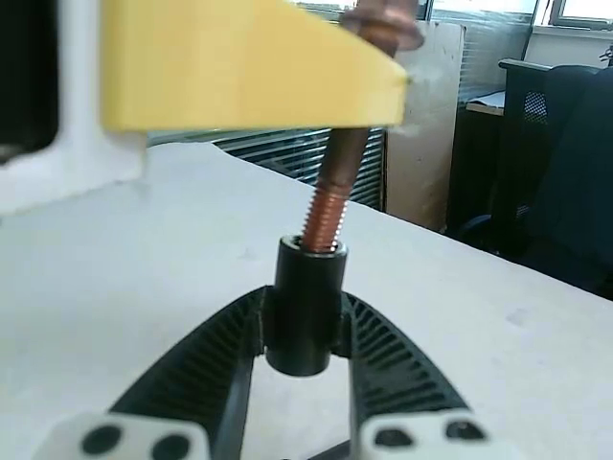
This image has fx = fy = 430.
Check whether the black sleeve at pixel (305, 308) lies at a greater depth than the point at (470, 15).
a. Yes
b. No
b
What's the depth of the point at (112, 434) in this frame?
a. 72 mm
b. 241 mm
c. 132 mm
a
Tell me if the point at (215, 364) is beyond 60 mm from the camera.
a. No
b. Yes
b
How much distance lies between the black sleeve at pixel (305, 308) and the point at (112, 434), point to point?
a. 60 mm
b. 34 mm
a
